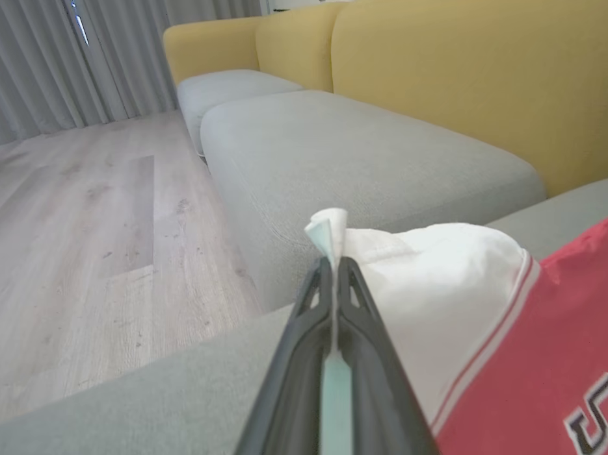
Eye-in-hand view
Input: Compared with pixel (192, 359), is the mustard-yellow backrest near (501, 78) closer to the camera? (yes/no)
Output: No
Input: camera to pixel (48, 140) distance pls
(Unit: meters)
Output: 2.714
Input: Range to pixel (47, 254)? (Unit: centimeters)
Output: 117.9
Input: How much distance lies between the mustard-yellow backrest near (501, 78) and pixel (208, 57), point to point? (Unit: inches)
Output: 85.6
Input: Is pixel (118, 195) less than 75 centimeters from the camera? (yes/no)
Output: No
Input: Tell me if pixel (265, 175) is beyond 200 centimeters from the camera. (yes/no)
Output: No
